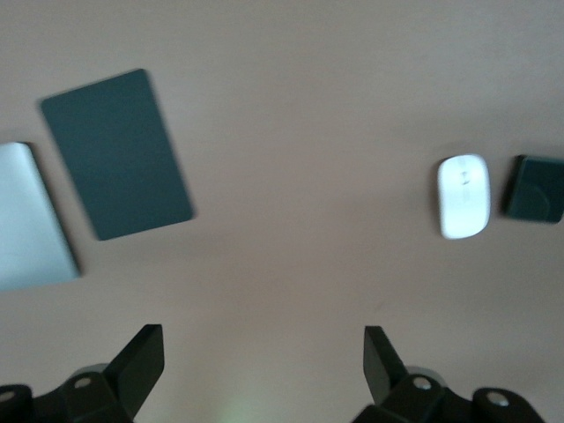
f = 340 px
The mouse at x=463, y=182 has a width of 61 millimetres.
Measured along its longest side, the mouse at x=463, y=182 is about 109 millimetres.
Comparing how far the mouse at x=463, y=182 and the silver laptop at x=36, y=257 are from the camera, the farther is the silver laptop.
